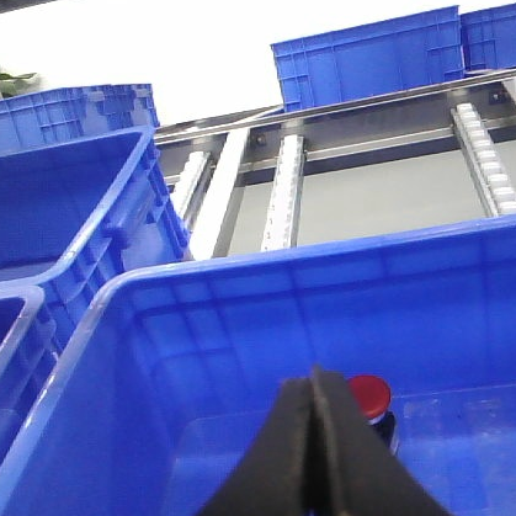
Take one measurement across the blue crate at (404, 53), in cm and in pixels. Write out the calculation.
Real size ≈ 42.7 cm
Edge pixels: (278, 78), (459, 42)
Size in pixels = √((459 − 278)² + (78 − 42)²) = 185 px
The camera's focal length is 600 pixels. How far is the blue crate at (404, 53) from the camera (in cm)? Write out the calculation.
Depth = focal length × real size ÷ size in pixels = 600 × 42.7 ÷ 185 = 138.5 cm
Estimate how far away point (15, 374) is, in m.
0.421
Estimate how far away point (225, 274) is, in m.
0.455
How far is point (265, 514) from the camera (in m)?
0.071
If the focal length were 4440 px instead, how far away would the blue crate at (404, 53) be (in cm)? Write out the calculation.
Depth = focal length × real size ÷ size in pixels = 4440 × 42.7 ÷ 185 = 1024.8 cm
